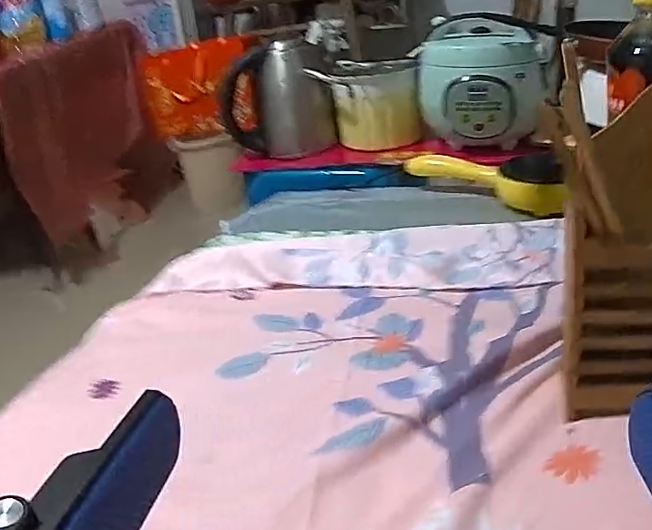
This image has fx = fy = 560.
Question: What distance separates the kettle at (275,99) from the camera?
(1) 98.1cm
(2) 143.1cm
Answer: (1) 98.1cm

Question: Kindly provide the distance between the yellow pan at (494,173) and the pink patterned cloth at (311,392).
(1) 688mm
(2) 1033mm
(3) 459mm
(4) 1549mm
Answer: (3) 459mm

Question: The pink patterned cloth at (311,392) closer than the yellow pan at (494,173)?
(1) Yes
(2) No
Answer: (1) Yes

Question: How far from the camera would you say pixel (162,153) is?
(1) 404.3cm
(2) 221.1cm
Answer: (2) 221.1cm

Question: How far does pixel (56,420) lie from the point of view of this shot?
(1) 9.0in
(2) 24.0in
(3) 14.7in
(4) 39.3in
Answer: (3) 14.7in

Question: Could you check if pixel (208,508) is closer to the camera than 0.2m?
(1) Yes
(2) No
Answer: (2) No

